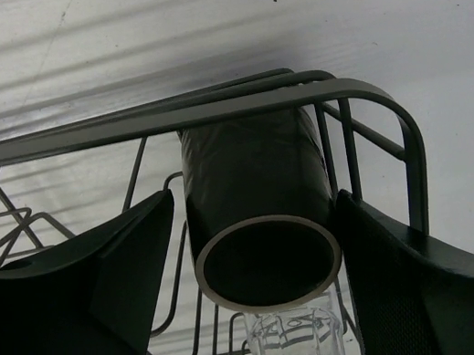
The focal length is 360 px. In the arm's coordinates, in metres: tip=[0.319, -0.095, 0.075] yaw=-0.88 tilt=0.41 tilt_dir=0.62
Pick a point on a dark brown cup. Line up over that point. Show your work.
Dark brown cup: at (261, 191)
Spot straight below the gripper: (251, 184)
Error right in the image ≈ 0.002 m
Error up in the image ≈ 0.020 m
Image right, in the arm's axes = (cos(yaw), sin(yaw)) = (cos(-0.88), sin(-0.88)) = (0.637, -0.771)
Image up, in the arm's axes = (-sin(yaw), cos(yaw)) = (0.771, 0.637)
Move = error right × image right + error up × image up = 0.002 × (0.637, -0.771) + 0.020 × (0.771, 0.637) = (0.017, 0.011) m
Goal = tip + move = (0.319, -0.095) + (0.017, 0.011) = (0.336, -0.084) m
Distance to move = √(0.017² + 0.011²) = 0.02025 m
Lined up to begin with (within 0.02 m)? 0.02025 ≥ 0.02, so no
